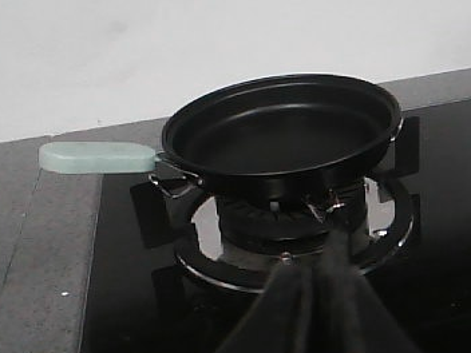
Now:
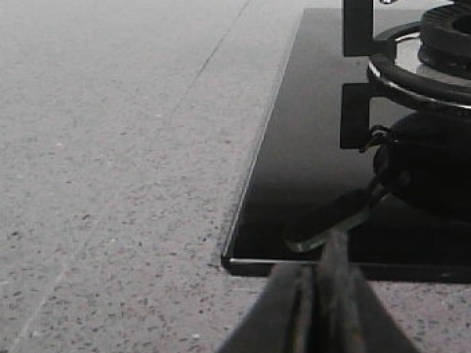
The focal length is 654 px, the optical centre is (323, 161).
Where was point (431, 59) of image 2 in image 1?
[231, 234]
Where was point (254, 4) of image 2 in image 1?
hidden
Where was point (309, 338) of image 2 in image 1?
on the gripper
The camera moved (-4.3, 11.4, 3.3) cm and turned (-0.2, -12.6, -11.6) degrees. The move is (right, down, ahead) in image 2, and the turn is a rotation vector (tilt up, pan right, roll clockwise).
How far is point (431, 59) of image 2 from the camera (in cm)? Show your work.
Match in image 1: (231, 234)
Lens distortion: small
Corrected for the turn = (231, 234) rotated by (0.2, 12.6, 11.6) degrees = (362, 226)
Parallax in y = 226 - 59 = 167 px
Pixels from centre = 226 - 161 = 65 px
Depth = (focal length × move down - pixels from centre × move ahead) / parallax = (654 × 11.4 - 65 × 3.3) / 167 = (7455.6 - 214.5) / 167 = 7241.1 / 167 = 43.4 cm
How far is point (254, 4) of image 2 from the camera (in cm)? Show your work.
Match in image 1: hidden, so can't triangulate
Depth ≈ 65.7 cm
